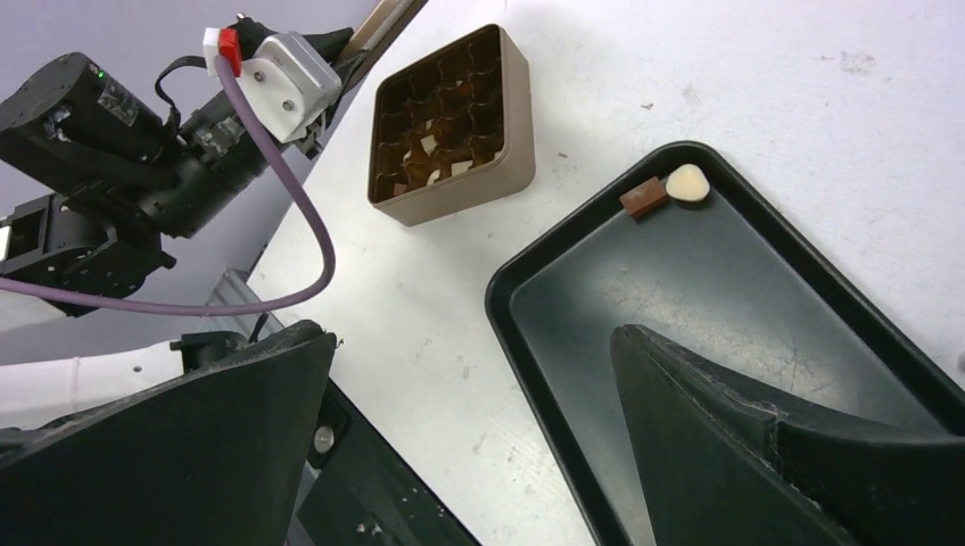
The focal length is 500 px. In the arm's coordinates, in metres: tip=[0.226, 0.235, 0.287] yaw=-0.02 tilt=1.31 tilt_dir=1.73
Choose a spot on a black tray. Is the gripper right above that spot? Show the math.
Black tray: at (708, 273)
Going straight down, the gripper lands at: (679, 417)
Gap right in the image ≈ 0.038 m
Gap up in the image ≈ 0.108 m
Image right, in the arm's axes = (cos(yaw), sin(yaw)) = (cos(-0.02), sin(-0.02)) = (1.000, -0.020)
Image up, in the arm's axes = (-sin(yaw), cos(yaw)) = (0.020, 1.000)
Move = gap right · image right + gap up · image up = 0.038 · (1.000, -0.020) + 0.108 · (0.020, 1.000) = (0.040, 0.107) m
Goal = tip + move = (0.226, 0.235) + (0.040, 0.107) = (0.266, 0.342) m
Length of the move = √(0.040² + 0.107²) = 0.114 m
Lined up (within 0.02 m)? 0.114 ≥ 0.02, so no
